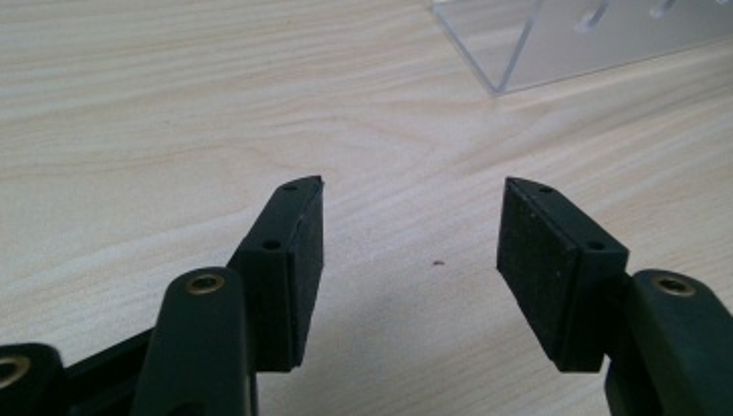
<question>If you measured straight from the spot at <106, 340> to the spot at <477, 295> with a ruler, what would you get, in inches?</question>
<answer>4.2 in</answer>
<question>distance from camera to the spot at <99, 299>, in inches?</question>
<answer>4.9 in</answer>
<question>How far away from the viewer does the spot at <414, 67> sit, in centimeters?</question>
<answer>19.0 cm</answer>
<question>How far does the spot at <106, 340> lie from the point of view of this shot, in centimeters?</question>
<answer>11.9 cm</answer>
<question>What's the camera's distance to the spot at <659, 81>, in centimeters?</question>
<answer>20.2 cm</answer>
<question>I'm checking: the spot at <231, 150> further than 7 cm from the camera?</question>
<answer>yes</answer>
